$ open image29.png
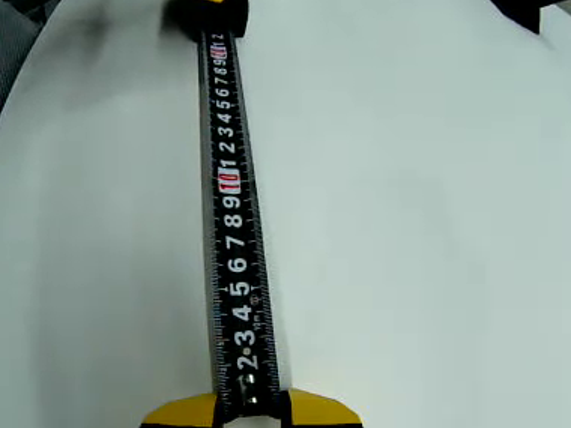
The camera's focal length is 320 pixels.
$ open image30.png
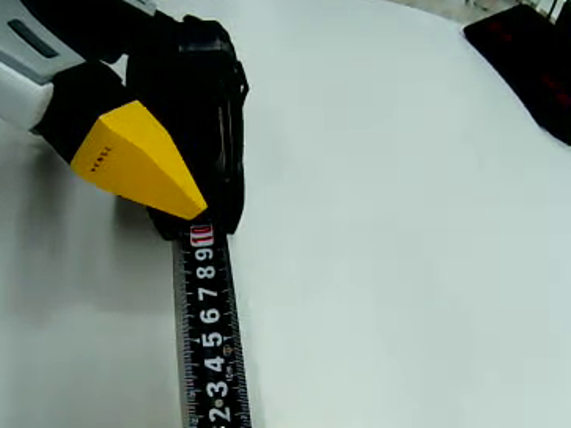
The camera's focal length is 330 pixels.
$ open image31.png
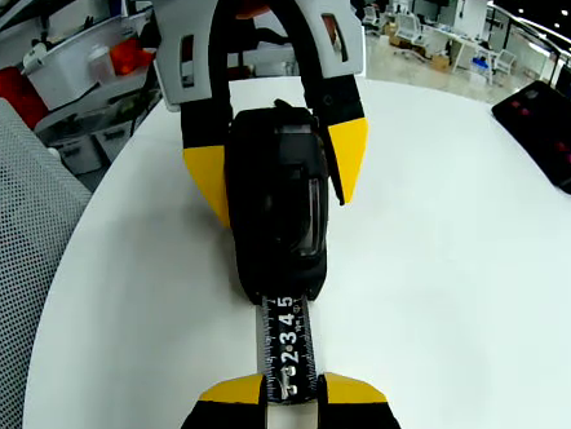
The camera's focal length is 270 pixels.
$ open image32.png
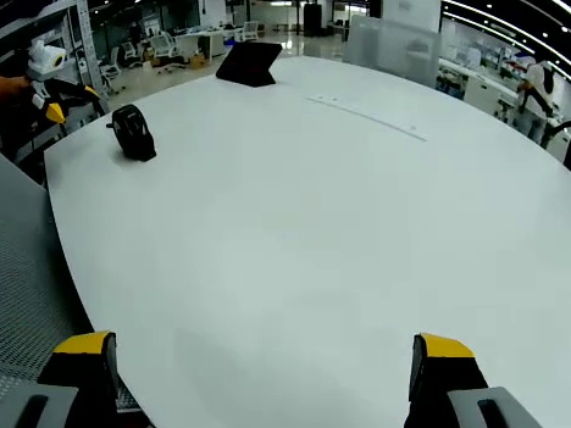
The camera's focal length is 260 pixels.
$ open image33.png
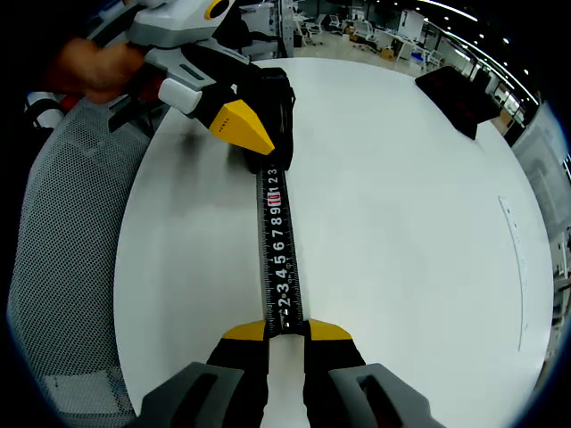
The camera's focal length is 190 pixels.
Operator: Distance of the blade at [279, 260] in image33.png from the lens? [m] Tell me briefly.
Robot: 0.121 m, roughly.
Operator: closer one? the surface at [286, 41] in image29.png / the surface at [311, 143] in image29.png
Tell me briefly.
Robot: That's the surface at [311, 143] in image29.png.
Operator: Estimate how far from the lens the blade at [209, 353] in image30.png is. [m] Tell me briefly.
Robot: Around 0.108 m.
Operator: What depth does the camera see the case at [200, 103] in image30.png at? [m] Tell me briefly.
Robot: Roughly 0.121 m.
